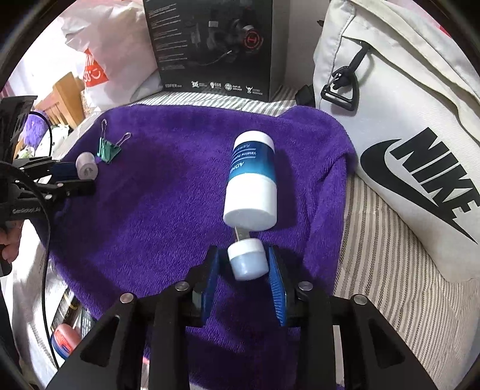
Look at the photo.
Not the length, the width: how wide is the white charger block at x=247, y=256?
approximately 22 mm
How far into the scene is the white charger block at x=247, y=256, counting from the camera?
approximately 107 mm
